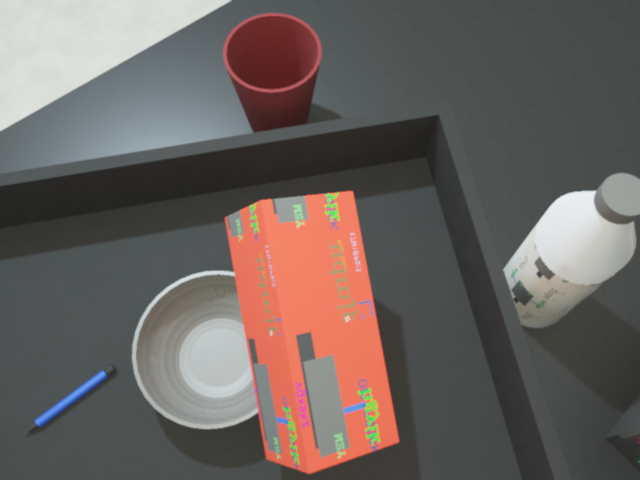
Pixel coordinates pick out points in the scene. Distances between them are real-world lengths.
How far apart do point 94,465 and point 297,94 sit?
0.348 meters

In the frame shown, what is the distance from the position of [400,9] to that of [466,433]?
449 mm

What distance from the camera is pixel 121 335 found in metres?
0.564

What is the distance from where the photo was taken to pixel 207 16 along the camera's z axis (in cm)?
70.8

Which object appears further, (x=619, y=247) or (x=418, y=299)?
(x=418, y=299)

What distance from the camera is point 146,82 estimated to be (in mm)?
673

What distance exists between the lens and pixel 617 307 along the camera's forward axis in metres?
0.580

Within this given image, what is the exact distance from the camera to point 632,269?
1.951 feet

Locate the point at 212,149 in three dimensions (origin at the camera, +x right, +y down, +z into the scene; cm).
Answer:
(-9.1, -7.7, 55.5)

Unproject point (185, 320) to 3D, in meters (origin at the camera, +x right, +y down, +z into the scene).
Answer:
(-0.115, 0.069, 0.558)

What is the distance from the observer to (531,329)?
1.875 feet

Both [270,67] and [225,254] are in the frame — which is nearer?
[225,254]

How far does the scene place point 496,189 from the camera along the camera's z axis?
62.6cm

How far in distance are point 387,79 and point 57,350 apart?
0.411 metres

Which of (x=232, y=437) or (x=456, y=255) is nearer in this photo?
(x=232, y=437)

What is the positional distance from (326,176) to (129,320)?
22.4cm

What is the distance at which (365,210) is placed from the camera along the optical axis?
0.613 metres
